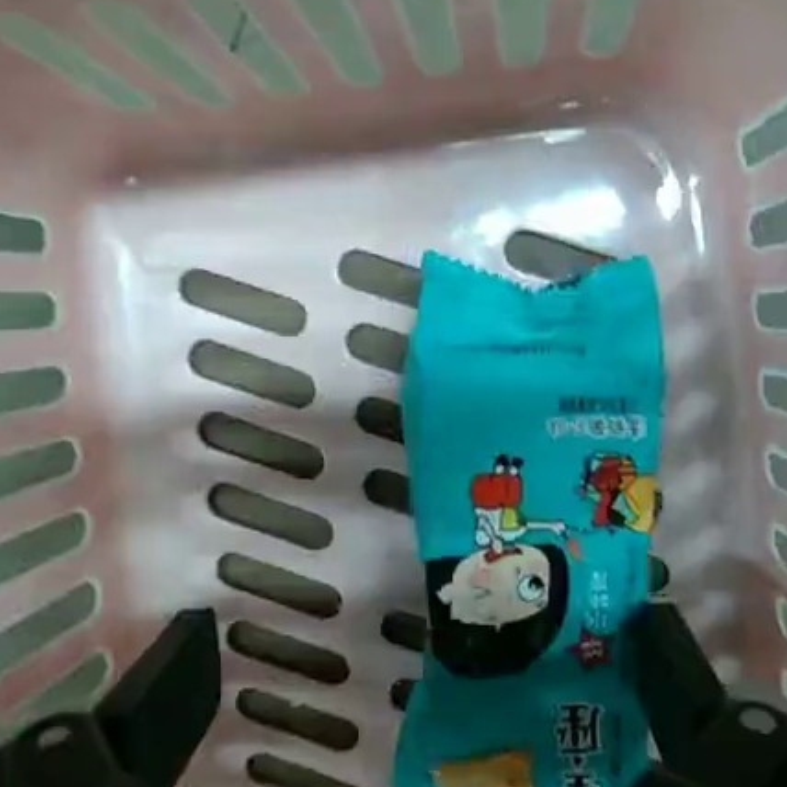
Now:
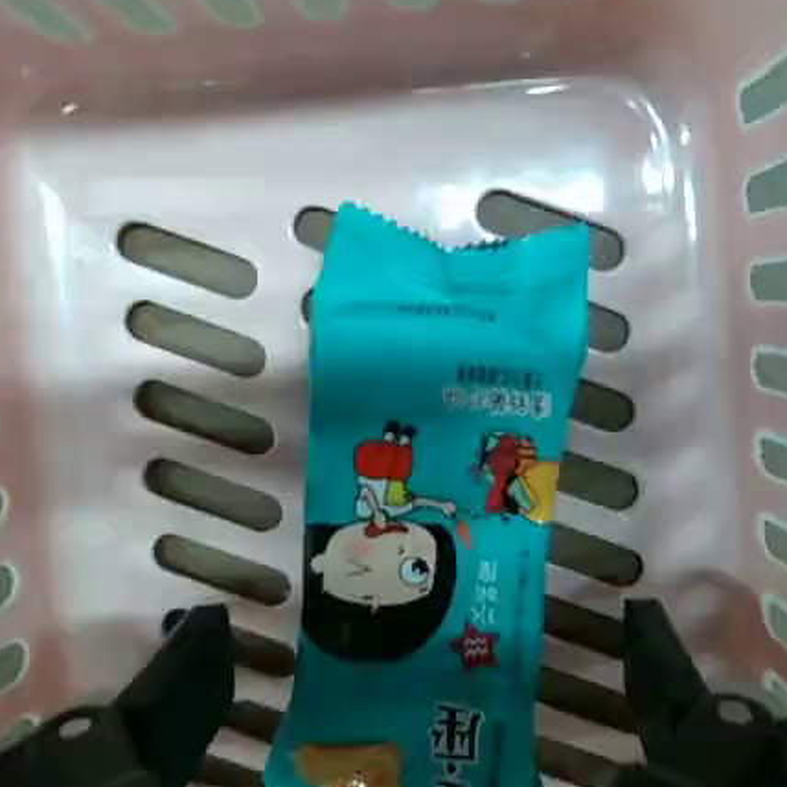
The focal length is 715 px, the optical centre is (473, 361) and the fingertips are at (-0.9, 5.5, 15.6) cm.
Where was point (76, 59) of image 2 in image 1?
[142, 129]
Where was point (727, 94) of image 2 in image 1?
[729, 140]
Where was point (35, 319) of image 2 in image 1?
[111, 360]
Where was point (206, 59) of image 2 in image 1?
[255, 123]
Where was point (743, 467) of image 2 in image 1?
[757, 480]
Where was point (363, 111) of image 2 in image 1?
[394, 163]
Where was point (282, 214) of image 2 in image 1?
[327, 258]
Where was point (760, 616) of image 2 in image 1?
[775, 617]
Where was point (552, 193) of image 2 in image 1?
[574, 232]
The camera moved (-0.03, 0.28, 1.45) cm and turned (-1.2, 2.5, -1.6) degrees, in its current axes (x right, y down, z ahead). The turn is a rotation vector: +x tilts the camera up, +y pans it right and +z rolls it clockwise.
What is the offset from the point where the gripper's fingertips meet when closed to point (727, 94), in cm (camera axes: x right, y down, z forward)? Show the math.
Same point in image 1: (729, 140)
Lens distortion: small
Corrected for the turn = (729, 140) rotated by (1.2, -2.5, 1.6) degrees = (702, 134)
Disparity in y = 134 - 94 = 40 px
Pixels from centre = 134 - 361 = -227 px
Depth = (focal length * move down - pixels from centre * move ahead) / disparity = (715 * 0.28 - (-227) * 1.45) / 40 = (200.2 - (-329.15)) / 40 = 529.35 / 40 = 13.2 cm
Right of the camera = (x - centre x) * depth / focal length = (727 - 473) * 13.2 / 715 = 4.7 cm
Down from the camera = (y - centre y) * depth / focal length = (94 - 361) * 13.2 / 715 = -4.9 cm
From the fingertips = (right, down, depth) - fingertips = (4.7, -4.9, 13.2) - (-0.9, 5.5, 15.6) = (5.6, -10.4, -2.4) cm
Between the fingers? no
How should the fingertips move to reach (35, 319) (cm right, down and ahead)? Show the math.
Same point in image 1: (111, 360)
Lens distortion: small
Corrected for the turn = (111, 360) rotated by (1.2, -2.5, 1.6) degrees = (71, 334)
Disparity in x = 71 - 35 = 36 px
Pixels from centre = 71 - 473 = -402 px
Depth = (focal length * move right - pixels from centre * move ahead) / disparity = (715 * (-0.03) - (-402) * 1.45) / 36 = (-21.45 - (-582.9)) / 36 = 561.45 / 36 = 15.6 cm
Right of the camera = (x - centre x) * depth / focal length = (35 - 473) * 15.6 / 715 = -9.6 cm
Down from the camera = (y - centre y) * depth / focal length = (319 - 361) * 15.6 / 715 = -0.9 cm
From the fingertips = (right, down, depth) - fingertips = (-9.6, -0.9, 15.6) - (-0.9, 5.5, 15.6) = (-8.7, -6.4, 0.0) cm
Between the fingers? no
